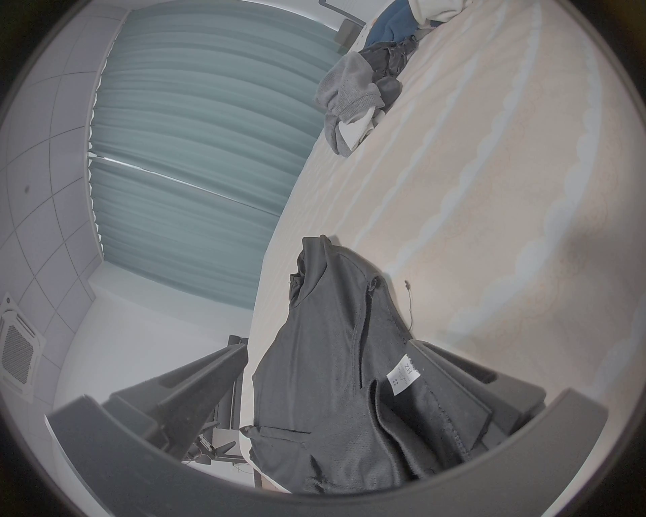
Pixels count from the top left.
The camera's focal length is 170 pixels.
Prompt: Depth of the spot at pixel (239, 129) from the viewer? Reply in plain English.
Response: Somewhere near 113.5 cm.

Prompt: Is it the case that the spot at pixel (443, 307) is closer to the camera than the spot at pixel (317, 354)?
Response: yes

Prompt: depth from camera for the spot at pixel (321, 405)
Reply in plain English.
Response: Depth: 17.3 cm.

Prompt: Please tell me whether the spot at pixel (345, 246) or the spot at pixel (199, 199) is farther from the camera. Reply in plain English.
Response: Farther: the spot at pixel (199, 199)

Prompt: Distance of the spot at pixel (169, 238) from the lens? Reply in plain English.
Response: 158.1 cm from the camera.

